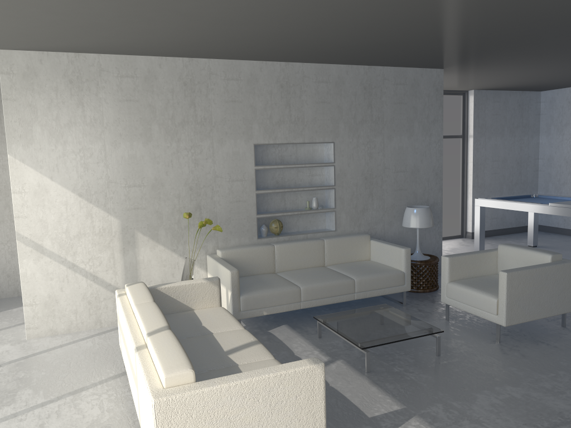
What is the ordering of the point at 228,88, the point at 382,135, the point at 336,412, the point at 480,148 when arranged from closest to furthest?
the point at 336,412
the point at 228,88
the point at 382,135
the point at 480,148

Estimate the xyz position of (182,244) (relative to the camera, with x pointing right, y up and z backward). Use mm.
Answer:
(-1015, -304, -4855)

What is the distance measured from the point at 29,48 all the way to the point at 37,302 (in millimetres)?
2184

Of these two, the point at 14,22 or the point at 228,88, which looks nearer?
the point at 14,22

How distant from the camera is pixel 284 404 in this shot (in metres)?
2.27

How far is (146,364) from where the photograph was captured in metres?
2.37

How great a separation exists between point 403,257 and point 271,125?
74.3 inches

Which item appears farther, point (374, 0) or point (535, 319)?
point (535, 319)

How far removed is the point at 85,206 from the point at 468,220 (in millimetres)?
6398

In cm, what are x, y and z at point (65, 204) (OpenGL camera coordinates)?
(-196, 8, -441)

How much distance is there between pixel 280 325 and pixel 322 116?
2253 mm

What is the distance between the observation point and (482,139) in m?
8.34

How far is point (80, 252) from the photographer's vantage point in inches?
177

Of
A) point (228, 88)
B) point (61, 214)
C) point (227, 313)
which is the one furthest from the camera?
point (228, 88)

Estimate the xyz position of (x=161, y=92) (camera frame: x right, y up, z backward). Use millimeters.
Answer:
(-1158, 1137, -4634)

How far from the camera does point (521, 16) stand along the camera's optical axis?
11.8 ft

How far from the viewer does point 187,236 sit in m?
4.87

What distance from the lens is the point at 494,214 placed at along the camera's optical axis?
8.62 meters

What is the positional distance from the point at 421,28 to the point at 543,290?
232 centimetres

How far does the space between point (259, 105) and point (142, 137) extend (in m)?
1.21

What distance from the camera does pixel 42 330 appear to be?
444 cm

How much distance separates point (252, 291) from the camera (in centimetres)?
435

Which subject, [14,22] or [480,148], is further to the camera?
[480,148]
